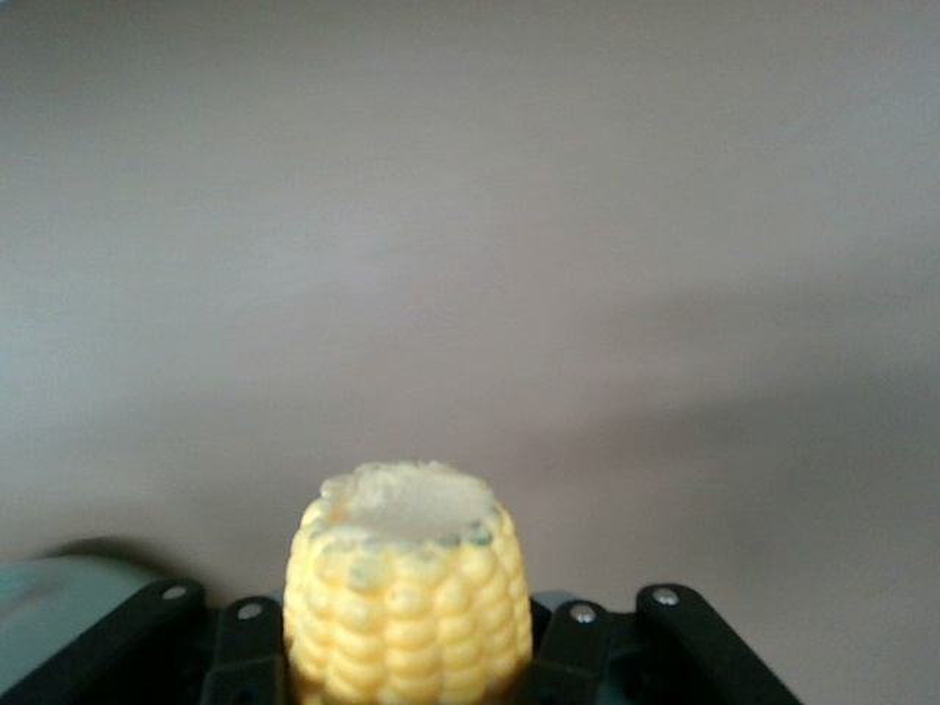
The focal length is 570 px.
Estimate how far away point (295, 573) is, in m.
0.11
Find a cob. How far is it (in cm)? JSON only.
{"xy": [406, 595], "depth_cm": 9.5}
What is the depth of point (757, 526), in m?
0.32
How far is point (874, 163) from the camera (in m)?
0.28
